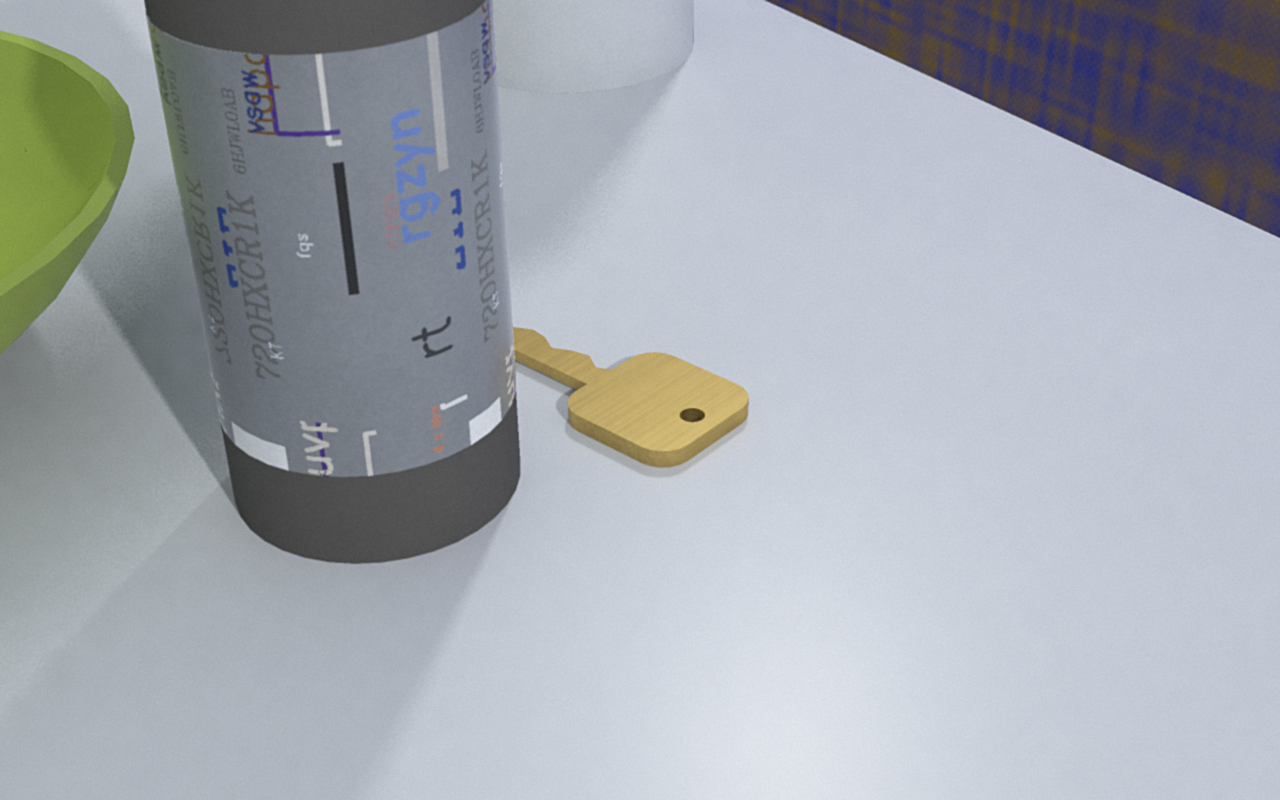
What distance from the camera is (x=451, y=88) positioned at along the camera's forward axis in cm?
19.9

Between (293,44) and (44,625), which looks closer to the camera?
(293,44)

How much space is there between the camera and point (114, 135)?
26.5cm

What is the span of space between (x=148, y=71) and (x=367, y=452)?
0.660ft

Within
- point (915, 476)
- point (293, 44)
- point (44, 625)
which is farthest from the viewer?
point (915, 476)

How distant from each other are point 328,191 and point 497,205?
0.088ft

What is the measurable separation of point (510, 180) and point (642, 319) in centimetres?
6.2

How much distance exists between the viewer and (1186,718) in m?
0.201

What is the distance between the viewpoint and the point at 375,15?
0.187 m

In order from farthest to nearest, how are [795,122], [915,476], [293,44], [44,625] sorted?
[795,122]
[915,476]
[44,625]
[293,44]

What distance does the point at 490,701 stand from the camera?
0.205 m

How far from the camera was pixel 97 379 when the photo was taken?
26.9cm

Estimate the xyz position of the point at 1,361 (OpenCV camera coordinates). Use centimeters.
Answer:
(-10.7, -0.6, 27.5)

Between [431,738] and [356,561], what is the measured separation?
3.7cm

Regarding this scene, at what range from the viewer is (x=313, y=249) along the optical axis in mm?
201

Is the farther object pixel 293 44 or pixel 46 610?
pixel 46 610

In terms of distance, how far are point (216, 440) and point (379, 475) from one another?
1.80 inches

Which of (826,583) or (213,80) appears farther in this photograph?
(826,583)

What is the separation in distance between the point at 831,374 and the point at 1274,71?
18.6 cm

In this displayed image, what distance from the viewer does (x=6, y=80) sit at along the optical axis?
0.301 metres

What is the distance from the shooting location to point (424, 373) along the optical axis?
0.215m

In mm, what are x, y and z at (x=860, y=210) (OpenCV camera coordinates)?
(43, -37, 318)

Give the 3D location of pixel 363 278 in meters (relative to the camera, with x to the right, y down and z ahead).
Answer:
(-0.034, -0.015, 0.204)
